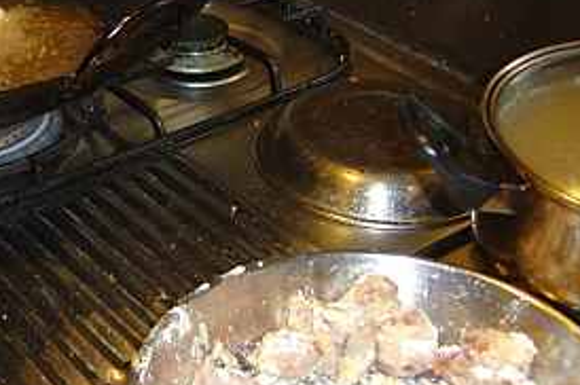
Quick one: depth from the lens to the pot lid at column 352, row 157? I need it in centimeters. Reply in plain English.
The camera's distance to the pot lid at column 352, row 157 comes out to 106.4 centimetres.
